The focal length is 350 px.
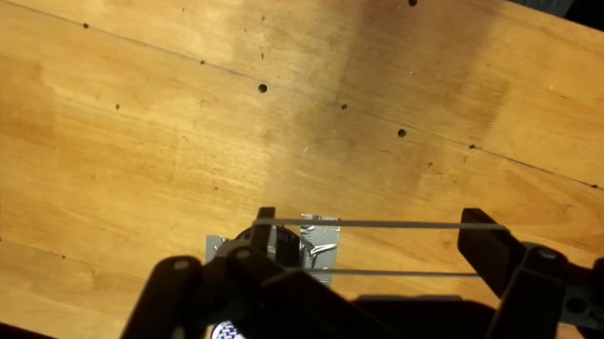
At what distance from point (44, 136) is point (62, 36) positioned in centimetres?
12.1

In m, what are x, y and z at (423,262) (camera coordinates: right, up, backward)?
(0.148, -0.113, -0.428)

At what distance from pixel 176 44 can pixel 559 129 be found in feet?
1.350

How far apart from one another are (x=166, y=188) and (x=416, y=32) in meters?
0.328

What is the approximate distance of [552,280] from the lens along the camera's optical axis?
0.091 metres

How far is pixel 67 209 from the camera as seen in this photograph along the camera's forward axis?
0.437m

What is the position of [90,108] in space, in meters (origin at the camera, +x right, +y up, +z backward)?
(-0.241, 0.071, -0.392)

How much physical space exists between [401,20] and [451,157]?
6.11 inches

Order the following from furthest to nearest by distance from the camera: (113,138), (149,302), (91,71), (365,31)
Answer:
(113,138) → (91,71) → (365,31) → (149,302)

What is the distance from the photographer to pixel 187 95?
38.0 centimetres

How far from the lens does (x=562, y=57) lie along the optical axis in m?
0.341

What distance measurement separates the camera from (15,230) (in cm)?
45.3

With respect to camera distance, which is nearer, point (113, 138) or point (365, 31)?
point (365, 31)

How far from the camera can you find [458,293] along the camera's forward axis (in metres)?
0.441

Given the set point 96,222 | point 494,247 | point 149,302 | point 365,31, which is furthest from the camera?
point 96,222

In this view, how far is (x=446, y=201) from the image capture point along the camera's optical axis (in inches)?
15.78

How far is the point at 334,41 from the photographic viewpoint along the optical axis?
351 mm

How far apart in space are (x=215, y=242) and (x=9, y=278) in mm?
301

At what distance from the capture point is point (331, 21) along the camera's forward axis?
0.345 m

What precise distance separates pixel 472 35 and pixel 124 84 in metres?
0.366

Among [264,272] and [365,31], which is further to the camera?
[365,31]

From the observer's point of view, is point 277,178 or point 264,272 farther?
point 277,178

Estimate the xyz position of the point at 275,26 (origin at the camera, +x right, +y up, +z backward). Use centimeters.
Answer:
(-2.9, 14.7, -35.0)
